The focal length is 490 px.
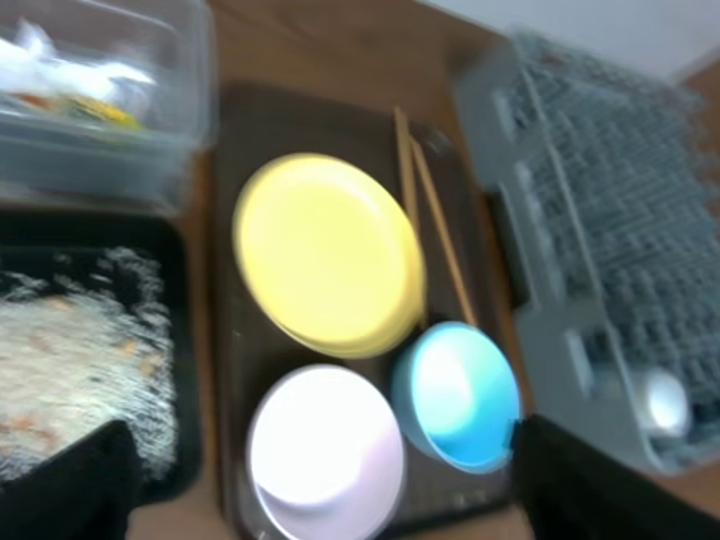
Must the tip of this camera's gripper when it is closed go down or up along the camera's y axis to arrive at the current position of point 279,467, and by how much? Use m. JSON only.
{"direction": "down", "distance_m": 0.107}

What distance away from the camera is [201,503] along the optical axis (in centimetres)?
32.2

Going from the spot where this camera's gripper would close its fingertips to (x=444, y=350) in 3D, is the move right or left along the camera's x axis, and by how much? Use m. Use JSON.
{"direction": "right", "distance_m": 0.085}

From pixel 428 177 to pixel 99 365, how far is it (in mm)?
379

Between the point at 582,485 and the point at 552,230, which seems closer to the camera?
the point at 582,485

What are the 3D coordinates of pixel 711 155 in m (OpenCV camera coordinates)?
(0.593, -0.194, 0.868)

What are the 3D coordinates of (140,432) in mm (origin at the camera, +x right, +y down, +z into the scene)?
(-146, 108, 311)

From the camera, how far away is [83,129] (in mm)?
274

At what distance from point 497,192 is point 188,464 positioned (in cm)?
43.4

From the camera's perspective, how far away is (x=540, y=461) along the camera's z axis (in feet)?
0.283

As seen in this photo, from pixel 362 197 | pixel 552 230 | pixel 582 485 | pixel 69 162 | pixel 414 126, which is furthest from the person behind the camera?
pixel 414 126

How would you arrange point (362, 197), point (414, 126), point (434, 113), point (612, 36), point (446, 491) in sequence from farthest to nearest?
point (612, 36)
point (434, 113)
point (414, 126)
point (362, 197)
point (446, 491)

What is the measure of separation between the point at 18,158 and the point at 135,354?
0.149 metres

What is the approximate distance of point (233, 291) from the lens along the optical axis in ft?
1.260

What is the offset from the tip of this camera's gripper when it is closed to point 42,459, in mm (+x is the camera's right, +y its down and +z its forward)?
(-185, 82, 185)

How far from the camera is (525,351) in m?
0.538

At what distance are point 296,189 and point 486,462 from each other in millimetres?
282

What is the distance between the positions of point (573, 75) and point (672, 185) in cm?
25.7

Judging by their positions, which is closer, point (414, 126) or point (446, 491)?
point (446, 491)

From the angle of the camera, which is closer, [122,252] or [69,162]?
[69,162]

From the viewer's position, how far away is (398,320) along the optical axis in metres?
0.449

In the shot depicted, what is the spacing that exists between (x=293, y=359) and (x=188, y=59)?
237 millimetres

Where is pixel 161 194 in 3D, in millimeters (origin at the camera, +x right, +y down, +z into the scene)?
(-157, -60, 374)

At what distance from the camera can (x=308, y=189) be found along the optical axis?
452mm

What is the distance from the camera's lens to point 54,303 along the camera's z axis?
31.0 cm

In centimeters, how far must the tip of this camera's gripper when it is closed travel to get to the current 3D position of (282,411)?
27.9

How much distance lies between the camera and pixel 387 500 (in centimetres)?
35.8
